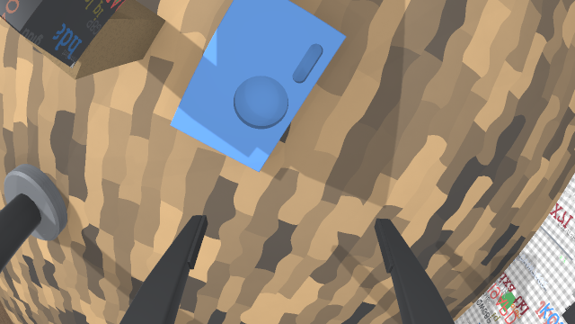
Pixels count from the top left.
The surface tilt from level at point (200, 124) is 0 deg.
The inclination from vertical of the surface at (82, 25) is 0 deg.
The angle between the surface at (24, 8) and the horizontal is 27 deg.
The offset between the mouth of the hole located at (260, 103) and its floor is 0.3 inches.
